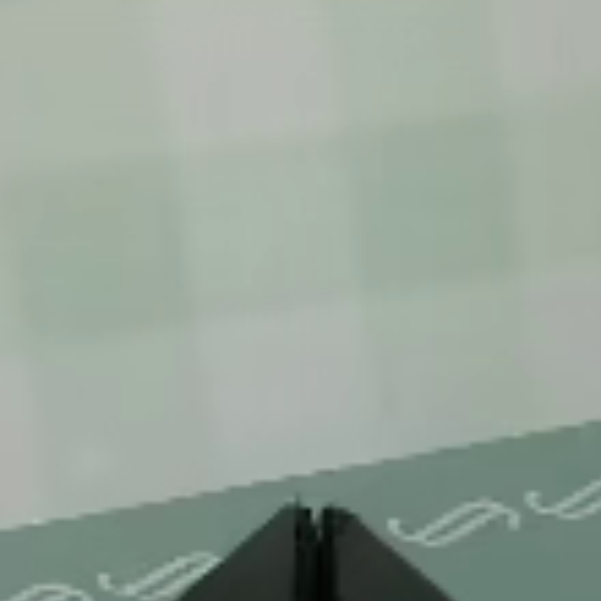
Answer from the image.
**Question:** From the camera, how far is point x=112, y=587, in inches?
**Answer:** 12.2in

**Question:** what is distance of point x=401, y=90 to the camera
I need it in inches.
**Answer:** 12.2in

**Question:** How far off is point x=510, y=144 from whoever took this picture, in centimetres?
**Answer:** 31.4cm

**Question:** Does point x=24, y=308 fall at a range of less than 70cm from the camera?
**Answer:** yes

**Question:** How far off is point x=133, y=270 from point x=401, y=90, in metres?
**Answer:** 0.075m

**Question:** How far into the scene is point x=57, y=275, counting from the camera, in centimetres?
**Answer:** 30.4cm

